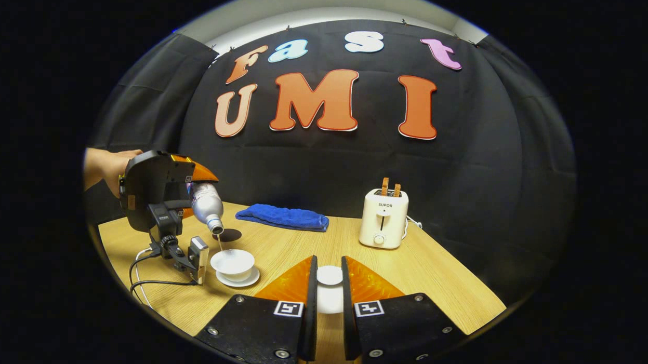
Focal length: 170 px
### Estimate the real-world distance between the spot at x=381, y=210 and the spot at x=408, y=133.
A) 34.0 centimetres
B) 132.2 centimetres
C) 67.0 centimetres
A) 34.0 centimetres

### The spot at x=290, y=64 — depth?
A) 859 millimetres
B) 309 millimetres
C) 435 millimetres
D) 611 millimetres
D) 611 millimetres

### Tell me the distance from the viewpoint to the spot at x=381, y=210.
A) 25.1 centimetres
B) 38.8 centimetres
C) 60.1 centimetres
B) 38.8 centimetres

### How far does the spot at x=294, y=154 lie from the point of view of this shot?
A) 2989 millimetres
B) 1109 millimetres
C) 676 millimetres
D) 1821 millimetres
C) 676 millimetres

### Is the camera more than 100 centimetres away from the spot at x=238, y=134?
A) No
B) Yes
A) No

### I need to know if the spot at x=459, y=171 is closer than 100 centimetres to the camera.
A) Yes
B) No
A) Yes

